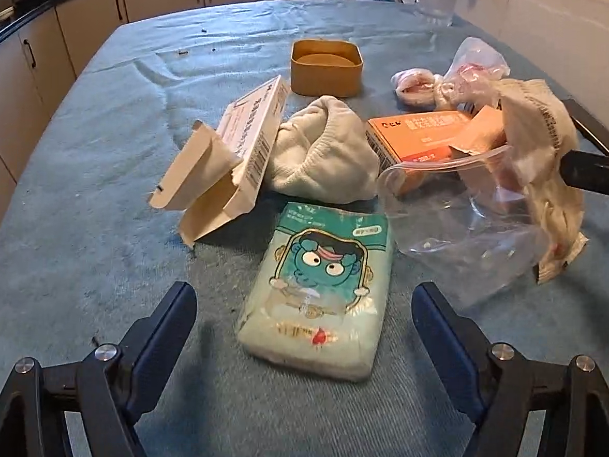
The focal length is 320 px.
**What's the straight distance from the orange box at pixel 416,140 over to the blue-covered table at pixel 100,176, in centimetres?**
22

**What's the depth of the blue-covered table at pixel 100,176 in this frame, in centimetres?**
19

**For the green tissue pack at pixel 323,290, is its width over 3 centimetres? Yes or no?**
Yes

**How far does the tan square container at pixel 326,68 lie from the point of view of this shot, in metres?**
0.25

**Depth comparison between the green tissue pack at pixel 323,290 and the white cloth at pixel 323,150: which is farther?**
white cloth

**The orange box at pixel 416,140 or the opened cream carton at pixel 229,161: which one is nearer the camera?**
opened cream carton

